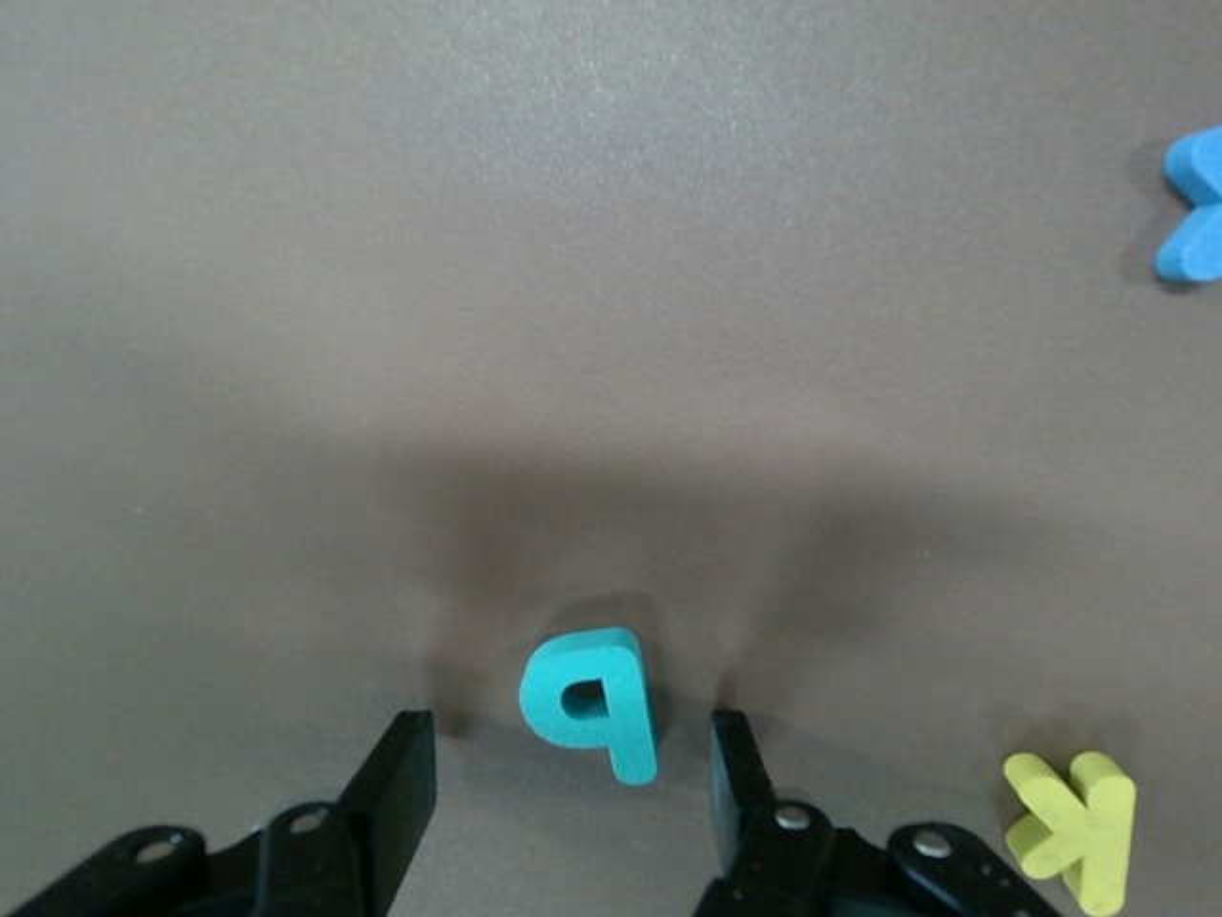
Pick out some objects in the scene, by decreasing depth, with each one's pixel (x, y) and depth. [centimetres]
- blue letter: [577, 690], 15.2 cm
- yellow letter: [1083, 835], 14.4 cm

